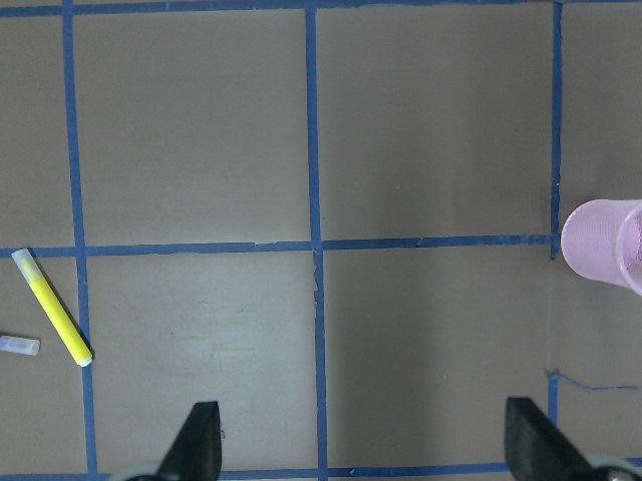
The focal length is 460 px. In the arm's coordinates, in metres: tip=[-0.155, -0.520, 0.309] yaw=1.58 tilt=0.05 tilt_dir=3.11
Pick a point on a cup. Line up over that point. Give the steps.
Cup: at (603, 229)
Going straight down, the gripper lands at: (335, 280)
Gap right in the image ≈ 0.229 m
Gap up in the image ≈ 0.051 m
Image right, in the arm's axes = (cos(yaw), sin(yaw)) = (cos(1.58), sin(1.58)) = (-0.009, 1.000)
Image up, in the arm's axes = (-sin(yaw), cos(yaw)) = (-1.000, -0.009)
Move = gap right × image right + gap up × image up = 0.229 × (-0.009, 1.000) + 0.051 × (-1.000, -0.009) = (-0.053, 0.229) m
New position = tip + move = (-0.155, -0.520) + (-0.053, 0.229) = (-0.208, -0.291) m
Distance to move = √((-0.053)² + 0.229²) = 0.235 m
Lined up before the move (within 0.02 m)? 0.235 ≥ 0.02, so no
